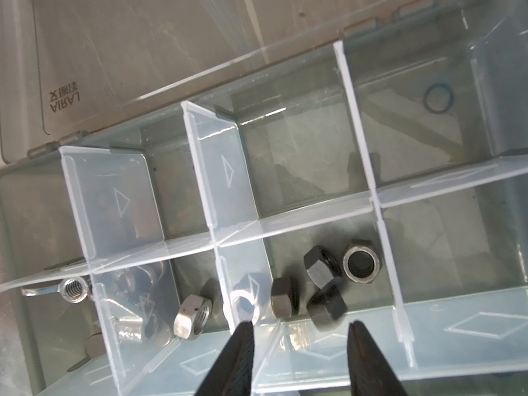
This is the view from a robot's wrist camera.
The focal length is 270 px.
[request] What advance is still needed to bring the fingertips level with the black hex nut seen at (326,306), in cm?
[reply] ~4.0 cm
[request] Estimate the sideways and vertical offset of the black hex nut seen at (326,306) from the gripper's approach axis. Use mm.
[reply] right: 15 mm and down: 34 mm
